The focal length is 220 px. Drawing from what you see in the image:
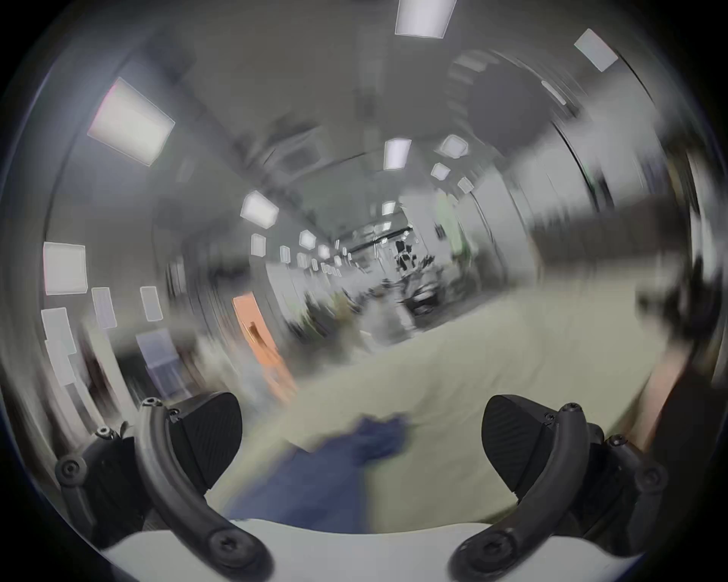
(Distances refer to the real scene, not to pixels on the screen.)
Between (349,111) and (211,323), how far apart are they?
26.829ft

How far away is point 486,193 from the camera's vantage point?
9.503ft

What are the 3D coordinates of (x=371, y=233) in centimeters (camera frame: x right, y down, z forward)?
(31.1, -260.3, 930.2)

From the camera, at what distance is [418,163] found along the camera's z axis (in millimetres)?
6179

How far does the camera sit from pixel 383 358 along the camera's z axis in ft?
3.788

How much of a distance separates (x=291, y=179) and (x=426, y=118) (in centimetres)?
488.9

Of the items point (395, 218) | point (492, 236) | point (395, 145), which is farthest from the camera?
point (395, 218)

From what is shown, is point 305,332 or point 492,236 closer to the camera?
point 492,236

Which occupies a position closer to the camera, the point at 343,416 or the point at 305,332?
the point at 343,416

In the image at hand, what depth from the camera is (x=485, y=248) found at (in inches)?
144.30

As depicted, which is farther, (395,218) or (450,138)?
(395,218)

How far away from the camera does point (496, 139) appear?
1175 mm

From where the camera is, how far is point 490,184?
2.652 m

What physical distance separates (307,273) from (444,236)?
18.233 feet

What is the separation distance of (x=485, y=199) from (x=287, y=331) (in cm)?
694.7

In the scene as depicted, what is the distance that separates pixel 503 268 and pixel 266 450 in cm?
407.2

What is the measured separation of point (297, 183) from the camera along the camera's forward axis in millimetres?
6744

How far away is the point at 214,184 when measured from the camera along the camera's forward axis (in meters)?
4.764

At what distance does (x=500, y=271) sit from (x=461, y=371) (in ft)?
11.999

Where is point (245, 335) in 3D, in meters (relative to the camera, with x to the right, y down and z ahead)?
(-4.585, 1.681, 7.467)

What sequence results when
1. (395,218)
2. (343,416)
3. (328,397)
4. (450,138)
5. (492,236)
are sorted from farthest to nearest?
1. (395,218)
2. (450,138)
3. (492,236)
4. (328,397)
5. (343,416)

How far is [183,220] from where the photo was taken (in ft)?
17.325

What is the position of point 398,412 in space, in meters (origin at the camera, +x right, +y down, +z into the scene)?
(0.103, 0.361, 0.577)
